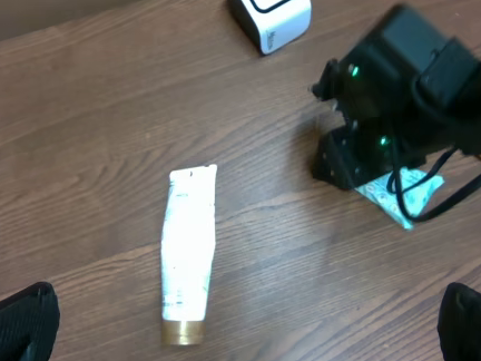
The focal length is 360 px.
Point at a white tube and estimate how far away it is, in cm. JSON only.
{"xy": [188, 226], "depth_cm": 44.7}
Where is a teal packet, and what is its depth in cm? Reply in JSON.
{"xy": [383, 198], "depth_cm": 47.7}
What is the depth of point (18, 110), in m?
0.53
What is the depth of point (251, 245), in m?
0.47
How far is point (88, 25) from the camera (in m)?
0.57
